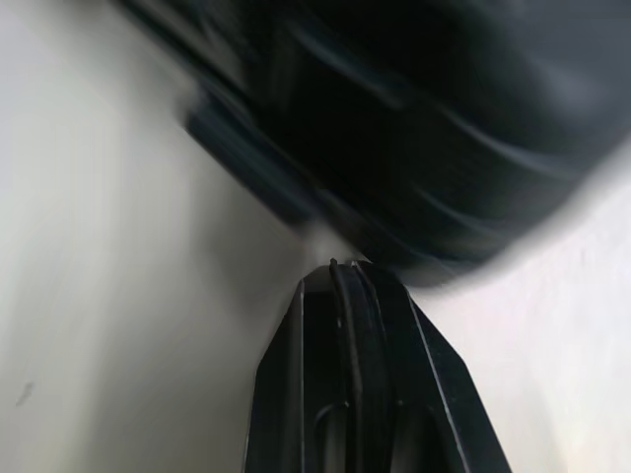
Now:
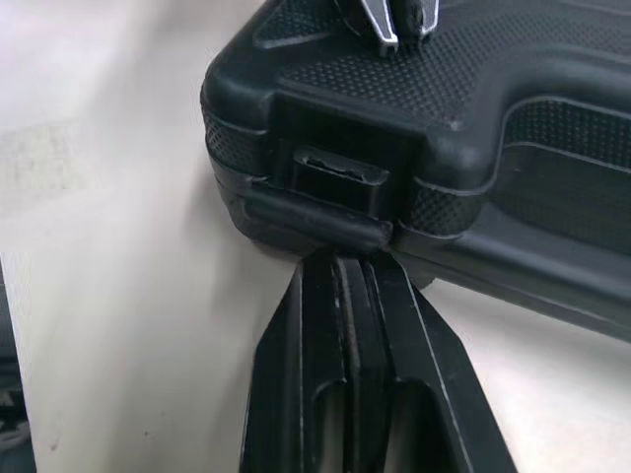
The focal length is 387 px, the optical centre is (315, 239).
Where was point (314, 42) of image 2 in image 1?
moved
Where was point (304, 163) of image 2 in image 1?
moved
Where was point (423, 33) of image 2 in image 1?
out of view
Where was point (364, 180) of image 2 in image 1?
moved
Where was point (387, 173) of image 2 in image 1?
moved
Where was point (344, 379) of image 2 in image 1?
on the gripper
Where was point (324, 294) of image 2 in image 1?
on the gripper
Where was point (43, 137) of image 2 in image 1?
out of view
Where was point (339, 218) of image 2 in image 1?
moved
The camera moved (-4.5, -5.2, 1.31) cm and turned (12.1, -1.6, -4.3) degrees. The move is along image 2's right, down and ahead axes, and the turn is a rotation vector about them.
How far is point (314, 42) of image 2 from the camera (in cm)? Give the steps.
Same point in image 1: it moved, so can't triangulate
Depth by eye ~ 7.6 cm
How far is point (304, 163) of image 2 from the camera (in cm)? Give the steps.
Same point in image 1: it moved, so can't triangulate
Depth by eye ~ 7.4 cm
